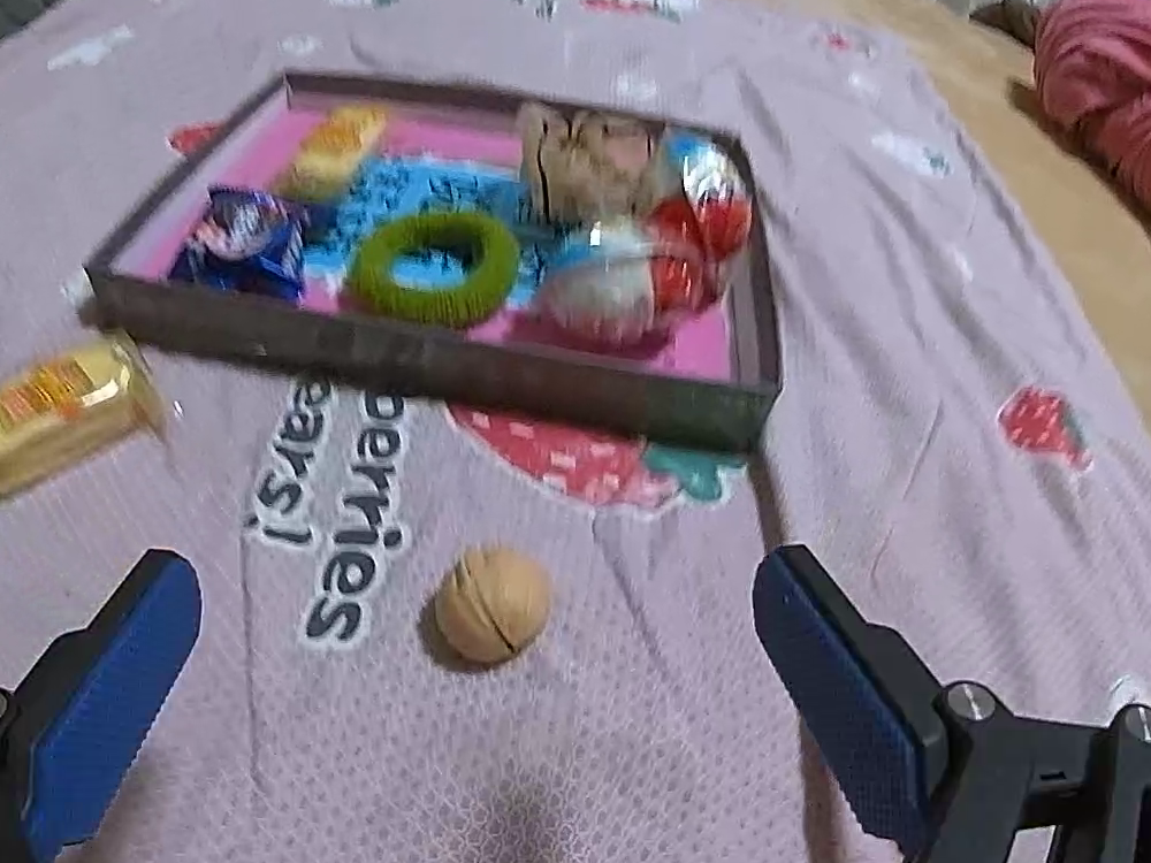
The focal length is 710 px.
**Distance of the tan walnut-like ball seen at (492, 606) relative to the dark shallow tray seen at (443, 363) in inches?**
About 4.4 inches, straight-line.

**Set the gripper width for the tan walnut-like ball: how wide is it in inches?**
Somewhere near 1.2 inches.

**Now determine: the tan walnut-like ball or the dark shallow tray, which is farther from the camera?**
The dark shallow tray lies farther out.

